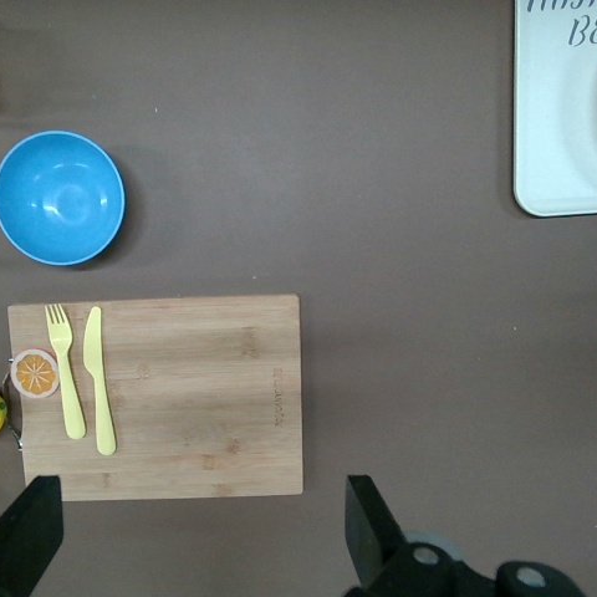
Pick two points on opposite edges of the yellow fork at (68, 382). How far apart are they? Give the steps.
Physical size ≈ 15.8 cm
Edges: (55, 303), (78, 438)
Apparent size = √((78 - 55)² + (438 - 303)²) = 137 px
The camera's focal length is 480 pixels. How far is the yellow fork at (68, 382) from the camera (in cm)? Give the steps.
Depth = focal length × physical size / apparent size = 480 × 15.8 / 137 = 55.4 cm
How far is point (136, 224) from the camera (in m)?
0.545
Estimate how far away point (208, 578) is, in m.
0.596
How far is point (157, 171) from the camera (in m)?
0.538
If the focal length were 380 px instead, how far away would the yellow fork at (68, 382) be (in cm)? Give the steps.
Depth = focal length × physical size / apparent size = 380 × 15.8 / 137 = 43.8 cm
